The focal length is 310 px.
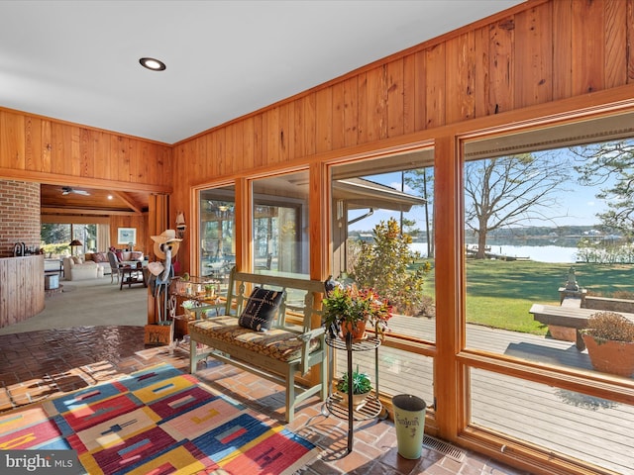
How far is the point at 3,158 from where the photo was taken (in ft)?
10.8

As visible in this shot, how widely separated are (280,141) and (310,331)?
75.3 inches

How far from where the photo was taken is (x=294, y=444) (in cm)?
215

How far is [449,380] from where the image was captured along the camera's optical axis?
7.13 feet

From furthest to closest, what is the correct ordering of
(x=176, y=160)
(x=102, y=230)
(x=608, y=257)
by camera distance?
(x=102, y=230)
(x=176, y=160)
(x=608, y=257)

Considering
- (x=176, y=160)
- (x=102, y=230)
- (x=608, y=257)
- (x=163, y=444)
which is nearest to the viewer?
(x=608, y=257)

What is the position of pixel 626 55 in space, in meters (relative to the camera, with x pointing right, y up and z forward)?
(1.59, 0.93, 1.59)

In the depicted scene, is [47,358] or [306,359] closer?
[306,359]

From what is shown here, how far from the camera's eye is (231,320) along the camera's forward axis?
129 inches

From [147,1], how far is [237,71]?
2.85ft

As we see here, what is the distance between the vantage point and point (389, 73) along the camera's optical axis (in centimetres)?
240

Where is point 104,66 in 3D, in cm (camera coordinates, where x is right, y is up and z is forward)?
(-171, 138, 250)

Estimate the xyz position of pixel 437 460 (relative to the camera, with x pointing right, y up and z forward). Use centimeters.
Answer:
(77, -143, 198)

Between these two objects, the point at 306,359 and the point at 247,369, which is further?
the point at 247,369

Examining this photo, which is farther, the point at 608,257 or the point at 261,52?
the point at 261,52

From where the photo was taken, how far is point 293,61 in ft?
8.00

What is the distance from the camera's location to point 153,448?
211cm

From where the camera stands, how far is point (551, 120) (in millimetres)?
1839

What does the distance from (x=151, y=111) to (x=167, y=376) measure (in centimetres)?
284

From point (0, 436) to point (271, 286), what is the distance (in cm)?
231

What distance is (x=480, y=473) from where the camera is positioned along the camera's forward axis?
1870 millimetres

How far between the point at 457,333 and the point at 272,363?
4.67 ft

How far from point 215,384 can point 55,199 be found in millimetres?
11573
